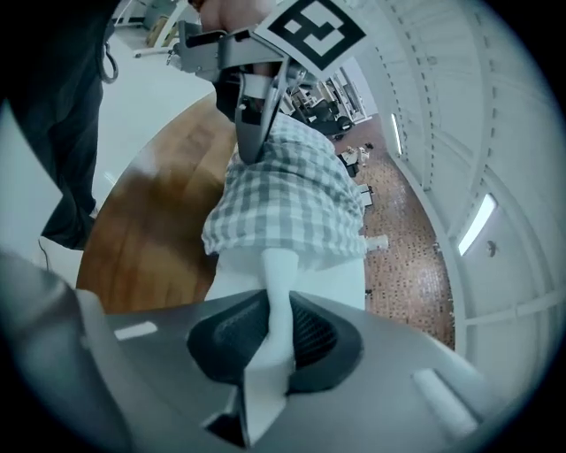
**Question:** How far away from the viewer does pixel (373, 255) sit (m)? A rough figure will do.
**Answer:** 2.7 m

